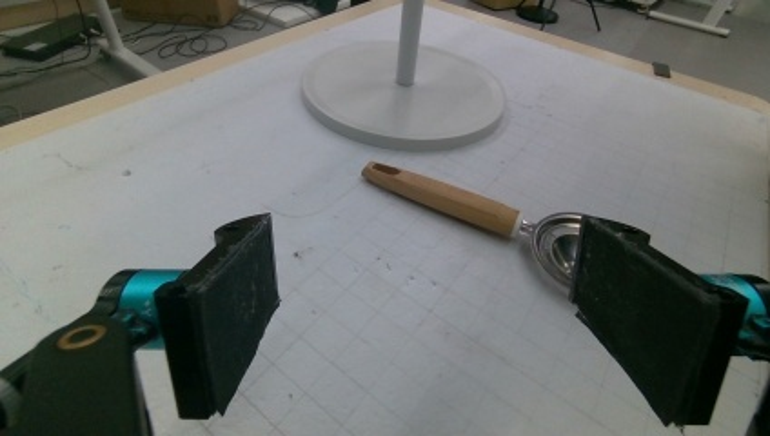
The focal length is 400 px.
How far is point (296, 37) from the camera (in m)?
0.497
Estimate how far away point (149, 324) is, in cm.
7.0
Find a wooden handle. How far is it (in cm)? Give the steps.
Pixel: (456, 202)
Edge pixels: (363, 167), (518, 225)
Size in pixels = sqrt((518 - 363)^2 + (225 - 167)^2) = 165 px
True size ≈ 12.0 cm
Depth = focal length * true size / size in pixels = 400 * 12.0 / 165 = 29.1 cm
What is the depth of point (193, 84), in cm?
39.3
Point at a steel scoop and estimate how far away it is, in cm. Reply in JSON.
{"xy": [552, 233], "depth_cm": 26.7}
